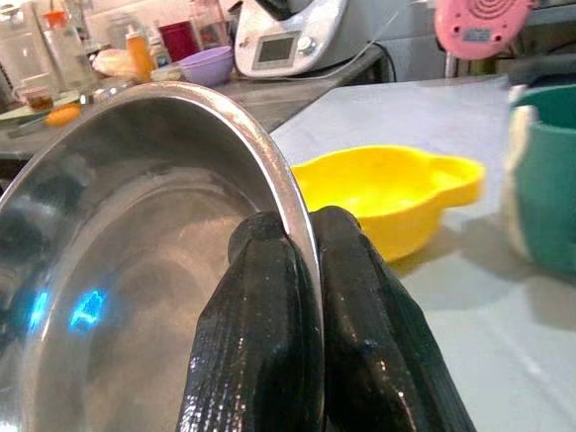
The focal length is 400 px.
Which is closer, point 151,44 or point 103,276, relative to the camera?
point 103,276

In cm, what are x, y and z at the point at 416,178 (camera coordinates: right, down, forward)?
(9.4, -2.8, 29.3)

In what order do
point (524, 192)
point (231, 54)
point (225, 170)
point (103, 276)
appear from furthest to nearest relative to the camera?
point (231, 54), point (524, 192), point (103, 276), point (225, 170)

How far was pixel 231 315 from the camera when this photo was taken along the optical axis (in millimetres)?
62

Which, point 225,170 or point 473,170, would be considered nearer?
point 225,170

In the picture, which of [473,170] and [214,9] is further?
[214,9]

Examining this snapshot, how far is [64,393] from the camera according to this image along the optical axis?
158mm

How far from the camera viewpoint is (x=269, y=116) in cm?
68.6

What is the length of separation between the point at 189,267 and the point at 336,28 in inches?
32.40

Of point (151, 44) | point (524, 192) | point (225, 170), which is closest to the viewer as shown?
point (225, 170)

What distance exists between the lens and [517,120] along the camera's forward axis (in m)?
0.216

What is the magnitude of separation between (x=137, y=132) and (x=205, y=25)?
1090 mm

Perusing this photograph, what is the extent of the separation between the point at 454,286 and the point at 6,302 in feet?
0.754

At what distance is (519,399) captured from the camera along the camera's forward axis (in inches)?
6.82

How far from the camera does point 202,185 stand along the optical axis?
0.147m

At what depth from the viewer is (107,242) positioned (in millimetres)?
170

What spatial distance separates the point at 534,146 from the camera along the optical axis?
20.8cm

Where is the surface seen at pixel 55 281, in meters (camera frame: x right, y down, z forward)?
(-0.099, 0.028, 0.172)

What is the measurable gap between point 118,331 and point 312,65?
798 millimetres

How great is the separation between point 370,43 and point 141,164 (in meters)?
0.992

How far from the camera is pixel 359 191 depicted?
31.9cm

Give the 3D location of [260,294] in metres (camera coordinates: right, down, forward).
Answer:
(-0.004, 0.012, 0.063)

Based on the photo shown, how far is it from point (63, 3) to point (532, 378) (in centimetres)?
183.1
